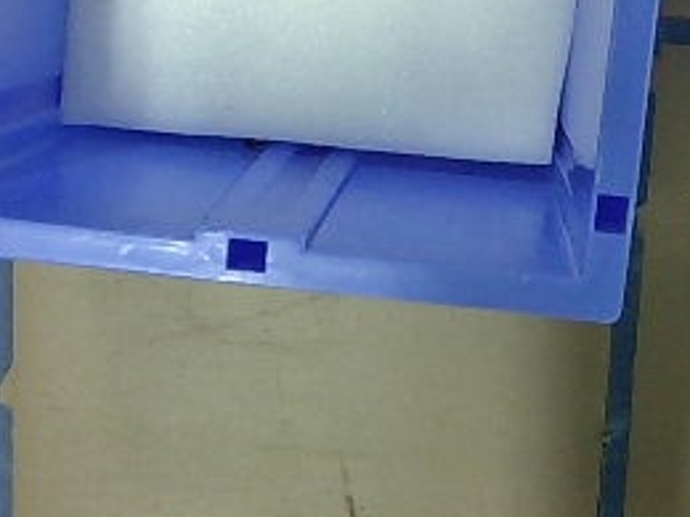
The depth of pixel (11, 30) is 15.3 inches.
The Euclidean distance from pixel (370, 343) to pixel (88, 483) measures 5.0 inches.
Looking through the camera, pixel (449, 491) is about 19.5 inches away.
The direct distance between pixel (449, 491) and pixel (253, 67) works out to 7.4 inches.
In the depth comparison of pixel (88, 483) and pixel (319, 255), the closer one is pixel (319, 255).
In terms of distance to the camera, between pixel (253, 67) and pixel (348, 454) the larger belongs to pixel (348, 454).
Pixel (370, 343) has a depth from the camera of 19.0 inches.
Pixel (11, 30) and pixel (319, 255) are 5.1 inches apart.
